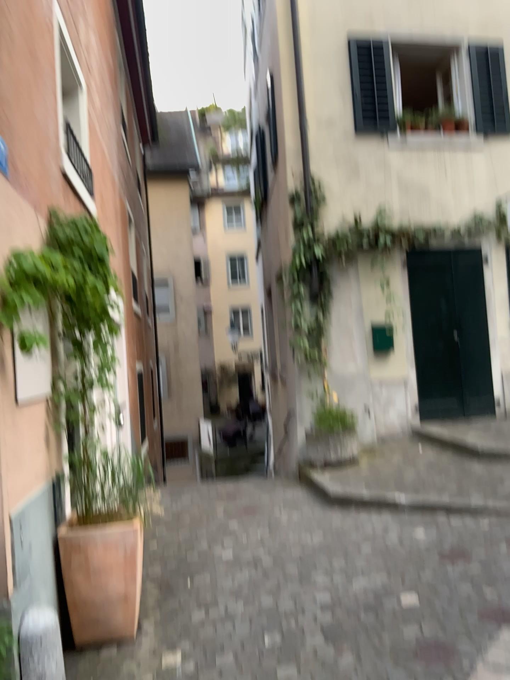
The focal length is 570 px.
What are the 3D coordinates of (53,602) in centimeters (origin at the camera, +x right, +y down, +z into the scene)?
(-99, 129, 278)

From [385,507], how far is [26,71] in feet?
13.0

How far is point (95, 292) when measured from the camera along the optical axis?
3277mm

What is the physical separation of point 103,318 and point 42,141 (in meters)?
1.12

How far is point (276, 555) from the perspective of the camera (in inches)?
153

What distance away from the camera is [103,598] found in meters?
3.01

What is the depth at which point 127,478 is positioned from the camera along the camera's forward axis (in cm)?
314

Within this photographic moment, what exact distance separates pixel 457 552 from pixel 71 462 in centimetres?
235

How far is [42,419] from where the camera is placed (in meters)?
2.79

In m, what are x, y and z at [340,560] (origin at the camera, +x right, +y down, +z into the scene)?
(0.53, 1.41, 3.62)

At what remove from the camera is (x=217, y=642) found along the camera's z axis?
2.82 metres

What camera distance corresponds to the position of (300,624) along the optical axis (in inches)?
113

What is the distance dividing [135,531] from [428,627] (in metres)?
1.54

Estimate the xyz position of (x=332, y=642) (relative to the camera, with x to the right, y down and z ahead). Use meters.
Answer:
(0.35, 1.42, 2.66)

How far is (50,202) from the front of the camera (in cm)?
343

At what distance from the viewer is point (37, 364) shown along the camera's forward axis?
8.84 ft

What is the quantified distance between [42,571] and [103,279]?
5.32 feet
